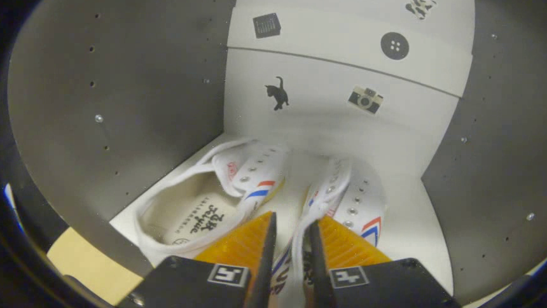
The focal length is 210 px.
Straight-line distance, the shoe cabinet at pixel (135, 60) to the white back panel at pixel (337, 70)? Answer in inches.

9.2 in

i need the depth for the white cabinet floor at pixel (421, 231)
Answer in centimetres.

17.7 cm

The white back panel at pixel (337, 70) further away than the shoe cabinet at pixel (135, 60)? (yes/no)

yes

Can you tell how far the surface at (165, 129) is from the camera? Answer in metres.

0.211 m

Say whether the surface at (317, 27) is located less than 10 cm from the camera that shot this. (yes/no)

no

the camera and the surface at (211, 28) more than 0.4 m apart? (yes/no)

no

